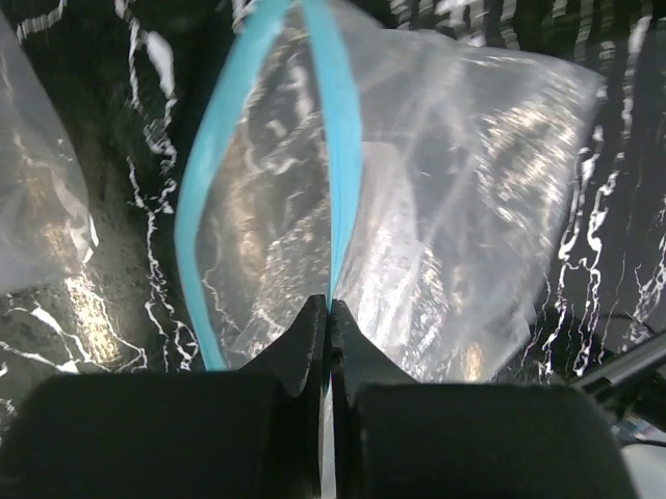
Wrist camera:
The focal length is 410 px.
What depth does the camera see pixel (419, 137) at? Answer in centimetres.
The camera is 26.3 centimetres from pixel (419, 137).
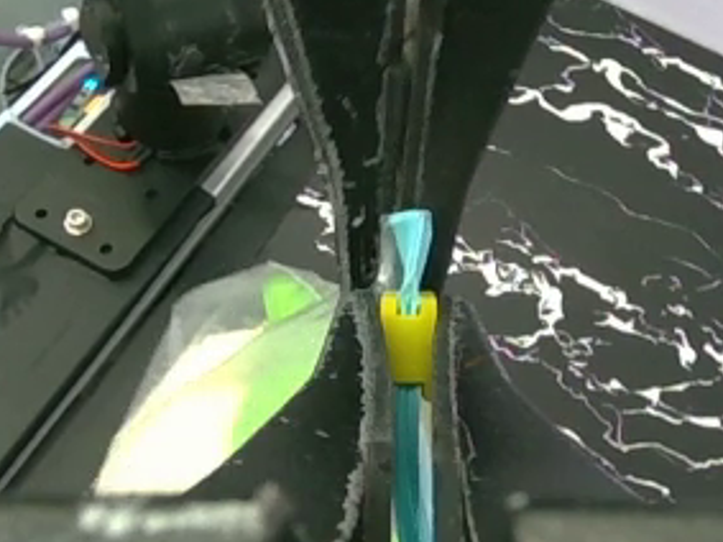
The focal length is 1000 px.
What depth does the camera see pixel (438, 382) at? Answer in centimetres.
The camera is 11.9 centimetres from pixel (438, 382).
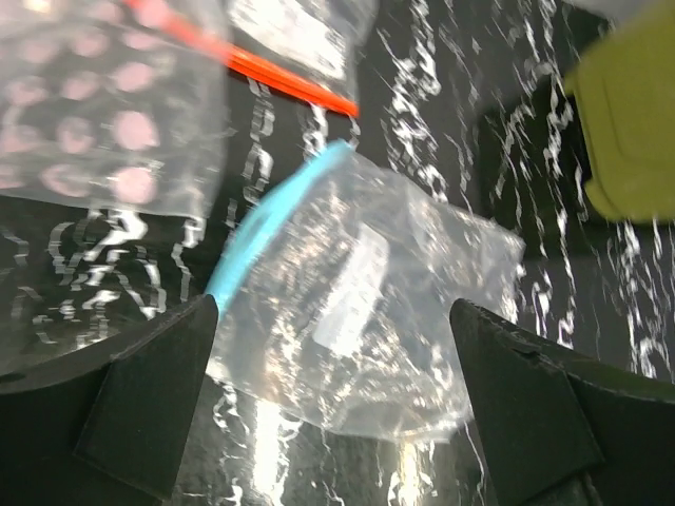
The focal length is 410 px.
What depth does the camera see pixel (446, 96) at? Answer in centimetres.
The camera is 47.7 centimetres from pixel (446, 96).
